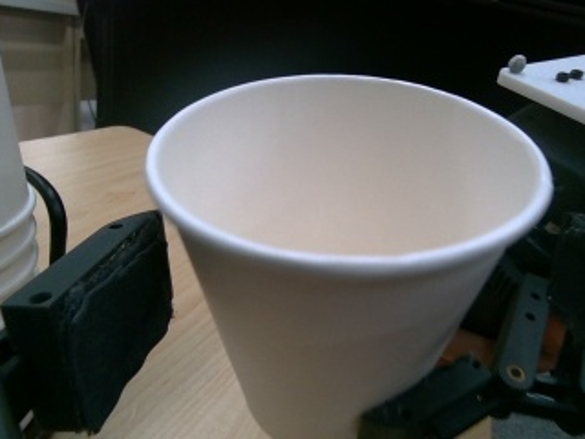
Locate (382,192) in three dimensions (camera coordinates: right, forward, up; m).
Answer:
(0.024, 0.106, 0.007)

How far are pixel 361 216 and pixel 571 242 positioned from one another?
0.171 ft

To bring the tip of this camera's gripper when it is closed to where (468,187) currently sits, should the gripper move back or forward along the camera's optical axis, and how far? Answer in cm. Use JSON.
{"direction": "back", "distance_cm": 2.7}

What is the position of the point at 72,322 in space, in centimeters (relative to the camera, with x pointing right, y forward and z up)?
(-3.3, 6.2, -1.6)

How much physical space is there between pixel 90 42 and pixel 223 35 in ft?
2.142

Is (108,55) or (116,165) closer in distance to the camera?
(116,165)

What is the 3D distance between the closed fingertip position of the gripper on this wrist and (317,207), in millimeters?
15

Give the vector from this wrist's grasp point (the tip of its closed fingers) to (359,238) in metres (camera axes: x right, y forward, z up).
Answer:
(0.003, 0.003, 0.002)

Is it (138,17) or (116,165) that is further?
(138,17)

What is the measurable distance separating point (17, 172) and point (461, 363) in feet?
0.583

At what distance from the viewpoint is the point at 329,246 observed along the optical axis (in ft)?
0.383

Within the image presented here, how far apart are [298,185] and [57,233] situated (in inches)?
5.24

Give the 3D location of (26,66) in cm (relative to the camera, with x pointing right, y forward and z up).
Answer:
(-98.9, 153.7, 57.0)

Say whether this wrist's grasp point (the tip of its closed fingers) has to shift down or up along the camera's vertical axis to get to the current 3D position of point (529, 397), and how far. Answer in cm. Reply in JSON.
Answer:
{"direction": "down", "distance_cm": 4.8}

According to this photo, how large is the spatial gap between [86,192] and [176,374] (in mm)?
268

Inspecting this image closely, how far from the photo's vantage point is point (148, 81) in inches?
55.19

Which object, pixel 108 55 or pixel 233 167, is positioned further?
pixel 108 55

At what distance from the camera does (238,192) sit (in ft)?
0.320

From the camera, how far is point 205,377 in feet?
0.872

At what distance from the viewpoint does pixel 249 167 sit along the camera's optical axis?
99 millimetres

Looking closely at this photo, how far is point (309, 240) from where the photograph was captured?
115 mm

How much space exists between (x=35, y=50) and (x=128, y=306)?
1837 mm

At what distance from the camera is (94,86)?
170.4 cm

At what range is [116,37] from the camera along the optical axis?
4.646ft

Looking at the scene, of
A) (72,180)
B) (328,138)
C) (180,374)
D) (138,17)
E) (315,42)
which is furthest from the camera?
(138,17)

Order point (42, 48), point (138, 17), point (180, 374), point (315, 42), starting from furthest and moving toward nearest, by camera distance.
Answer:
point (42, 48)
point (138, 17)
point (315, 42)
point (180, 374)

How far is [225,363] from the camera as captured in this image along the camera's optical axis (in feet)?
0.914
